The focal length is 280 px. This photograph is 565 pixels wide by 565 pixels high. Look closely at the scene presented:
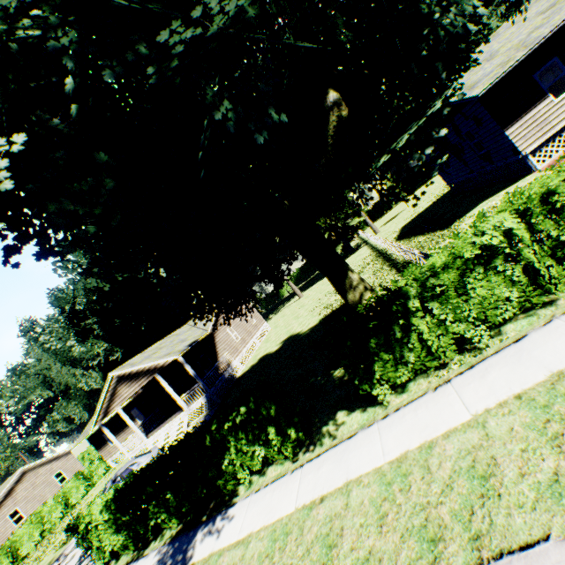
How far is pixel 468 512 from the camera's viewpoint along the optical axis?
3.63 meters

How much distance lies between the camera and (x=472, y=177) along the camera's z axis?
18672mm

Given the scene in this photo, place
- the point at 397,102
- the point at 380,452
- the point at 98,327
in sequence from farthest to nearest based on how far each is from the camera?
1. the point at 98,327
2. the point at 397,102
3. the point at 380,452

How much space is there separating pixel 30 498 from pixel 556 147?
56.0 m

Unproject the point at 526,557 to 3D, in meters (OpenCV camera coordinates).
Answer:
(2.53, 2.85, 2.93)

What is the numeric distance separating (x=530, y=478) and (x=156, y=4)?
6.71 metres

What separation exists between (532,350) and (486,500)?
2782mm

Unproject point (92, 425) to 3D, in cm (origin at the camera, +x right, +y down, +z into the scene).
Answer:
(-1490, 1117, 2212)

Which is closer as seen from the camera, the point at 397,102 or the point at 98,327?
the point at 397,102

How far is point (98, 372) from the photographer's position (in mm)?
43562

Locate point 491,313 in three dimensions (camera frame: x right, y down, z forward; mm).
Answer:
(4319, 648, 5844)

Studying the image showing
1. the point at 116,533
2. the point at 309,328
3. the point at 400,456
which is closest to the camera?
the point at 400,456

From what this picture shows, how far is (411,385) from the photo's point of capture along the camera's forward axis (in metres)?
6.71

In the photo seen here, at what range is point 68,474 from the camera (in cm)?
3631

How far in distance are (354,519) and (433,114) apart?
30.8 feet

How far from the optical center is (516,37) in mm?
13289

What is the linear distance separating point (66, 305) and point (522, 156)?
50.3 meters

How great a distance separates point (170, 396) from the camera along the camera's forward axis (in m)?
27.0

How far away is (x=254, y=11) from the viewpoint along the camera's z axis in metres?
2.96

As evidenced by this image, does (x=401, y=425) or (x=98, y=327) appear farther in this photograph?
(x=98, y=327)

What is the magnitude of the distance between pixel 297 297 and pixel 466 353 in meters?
35.9

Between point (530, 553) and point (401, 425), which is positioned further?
point (401, 425)

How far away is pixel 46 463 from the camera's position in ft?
116
